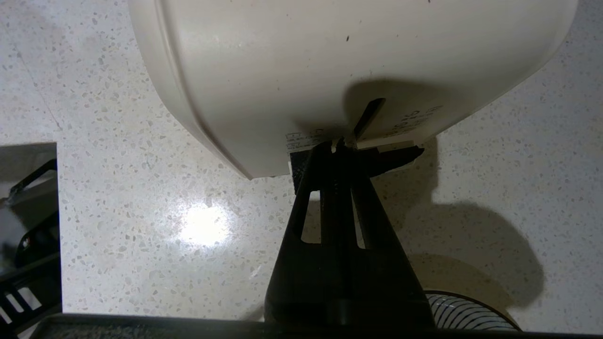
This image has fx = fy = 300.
From the look of it, point (548, 230) is 23.8 cm from the camera.
The depth of point (70, 275) exceeds that of point (443, 99) by 12.2 cm.
Between point (239, 278) and point (70, 275), the distance is 12.1 cm.
Measured from the camera, point (556, 117) is 24.4 cm away.
